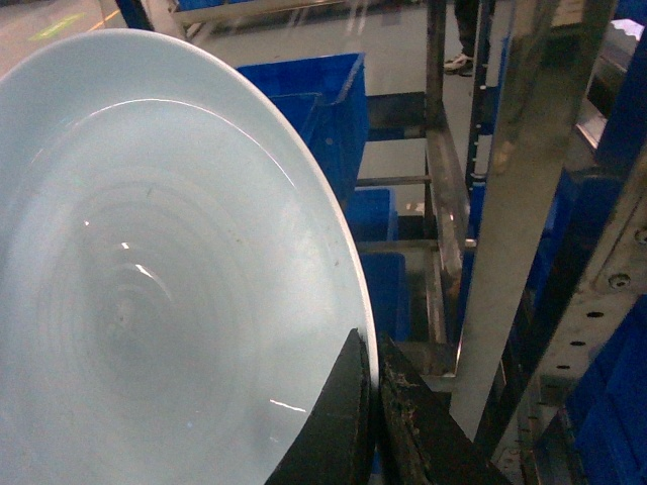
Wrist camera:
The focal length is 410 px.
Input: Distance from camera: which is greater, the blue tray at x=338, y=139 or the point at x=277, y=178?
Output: The blue tray at x=338, y=139
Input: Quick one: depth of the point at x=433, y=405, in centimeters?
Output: About 7.3 cm
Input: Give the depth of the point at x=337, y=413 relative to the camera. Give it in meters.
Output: About 0.071 m
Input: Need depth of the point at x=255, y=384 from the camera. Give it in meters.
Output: About 0.118 m
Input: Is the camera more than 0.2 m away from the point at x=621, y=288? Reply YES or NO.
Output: YES
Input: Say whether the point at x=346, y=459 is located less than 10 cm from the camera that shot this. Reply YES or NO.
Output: YES
